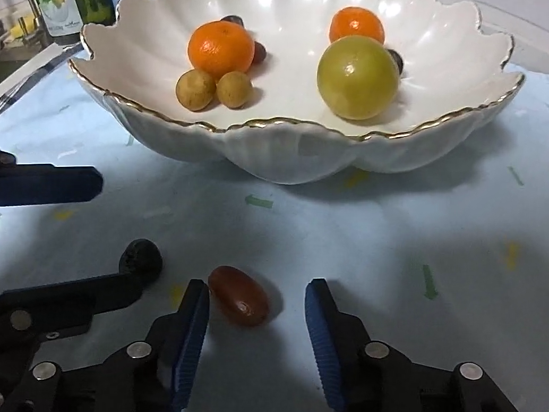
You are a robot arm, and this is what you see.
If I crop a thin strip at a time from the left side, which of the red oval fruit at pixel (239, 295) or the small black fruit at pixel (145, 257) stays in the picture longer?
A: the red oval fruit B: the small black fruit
A

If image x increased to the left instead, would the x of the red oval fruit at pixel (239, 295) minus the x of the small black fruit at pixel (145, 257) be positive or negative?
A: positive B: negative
B

